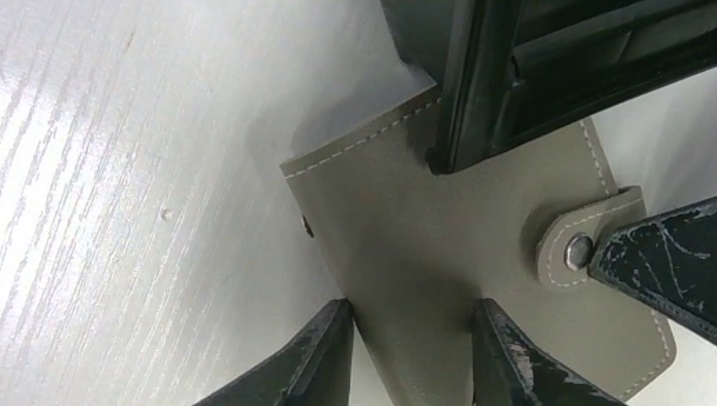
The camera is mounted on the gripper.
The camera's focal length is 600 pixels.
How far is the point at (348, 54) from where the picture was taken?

15 centimeters.

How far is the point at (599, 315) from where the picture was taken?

16 centimeters.

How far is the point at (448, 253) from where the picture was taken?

14 centimeters.

